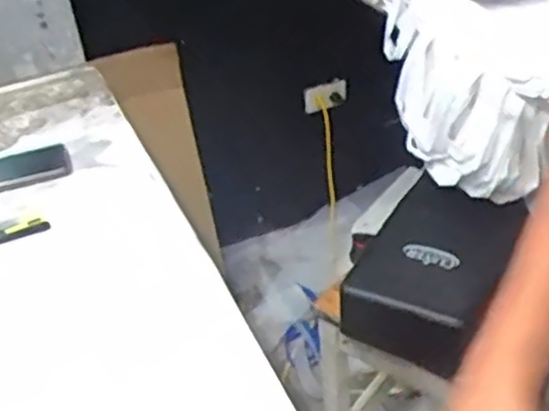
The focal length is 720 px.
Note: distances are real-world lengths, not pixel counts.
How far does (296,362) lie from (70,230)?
0.890m

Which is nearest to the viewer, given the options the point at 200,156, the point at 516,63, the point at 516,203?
the point at 516,63

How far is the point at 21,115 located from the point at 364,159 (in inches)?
44.10

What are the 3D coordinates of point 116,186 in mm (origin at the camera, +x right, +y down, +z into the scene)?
(-200, -24, 917)

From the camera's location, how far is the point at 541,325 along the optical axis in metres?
0.378

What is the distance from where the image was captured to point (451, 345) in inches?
39.89

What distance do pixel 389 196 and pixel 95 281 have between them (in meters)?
1.304

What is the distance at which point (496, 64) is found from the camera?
101.1cm

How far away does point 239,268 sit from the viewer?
190.2 centimetres

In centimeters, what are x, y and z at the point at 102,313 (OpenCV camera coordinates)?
(-18.9, 11.9, 79.5)

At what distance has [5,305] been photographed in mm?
810

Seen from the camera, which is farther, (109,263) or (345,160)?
(345,160)

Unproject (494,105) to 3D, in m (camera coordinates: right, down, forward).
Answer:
(0.315, -0.143, 1.032)

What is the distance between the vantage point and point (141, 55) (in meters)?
1.481

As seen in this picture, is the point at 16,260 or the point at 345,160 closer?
the point at 16,260

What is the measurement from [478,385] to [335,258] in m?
1.607

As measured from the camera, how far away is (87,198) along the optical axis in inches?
35.66

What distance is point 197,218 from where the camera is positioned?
1.904 meters

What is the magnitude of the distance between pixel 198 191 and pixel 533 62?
104.7 cm

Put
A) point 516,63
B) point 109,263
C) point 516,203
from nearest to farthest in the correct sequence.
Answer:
1. point 109,263
2. point 516,63
3. point 516,203

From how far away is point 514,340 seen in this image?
375 mm

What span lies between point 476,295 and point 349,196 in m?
1.014

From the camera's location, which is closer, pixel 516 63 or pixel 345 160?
pixel 516 63
